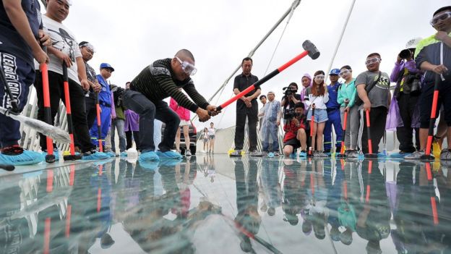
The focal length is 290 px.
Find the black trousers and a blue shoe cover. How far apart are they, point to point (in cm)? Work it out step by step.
Black trousers: pixel (74, 106), depth ≈ 325.7 cm
Blue shoe cover: pixel (95, 156), depth ≈ 335.3 cm
Gap across the image ≈ 59.4 cm
Depth gap = 335.3 - 325.7 = 9.6 cm
Total distance = sqrt(gap across the image^2 + depth gap^2) = sqrt(59.4^2 + 9.6^2) = 60.2 cm
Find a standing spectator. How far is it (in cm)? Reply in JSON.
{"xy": [432, 69], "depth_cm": 317.2}
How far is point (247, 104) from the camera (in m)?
4.684
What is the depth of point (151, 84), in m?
3.335
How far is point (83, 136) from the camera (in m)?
3.362
